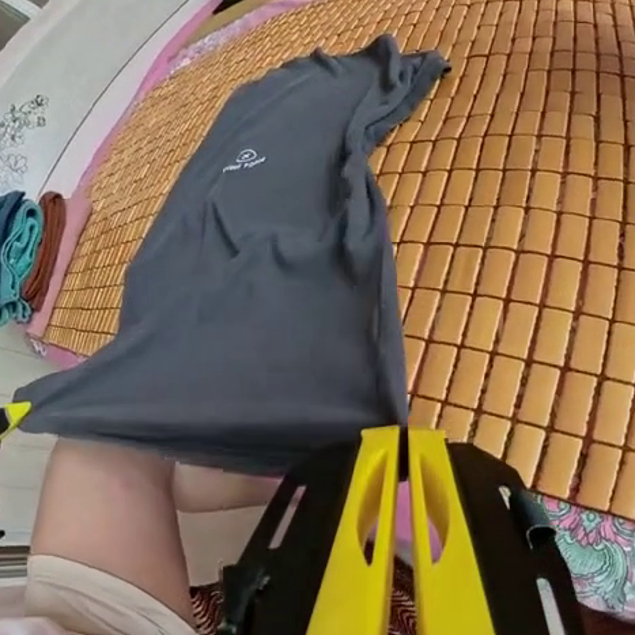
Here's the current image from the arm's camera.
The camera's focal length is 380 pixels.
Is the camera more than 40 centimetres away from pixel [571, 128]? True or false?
False

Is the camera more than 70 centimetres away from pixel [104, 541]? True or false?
False

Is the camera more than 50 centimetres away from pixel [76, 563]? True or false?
False

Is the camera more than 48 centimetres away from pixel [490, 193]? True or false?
False

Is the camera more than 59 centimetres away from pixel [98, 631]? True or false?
False

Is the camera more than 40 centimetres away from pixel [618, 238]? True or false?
False

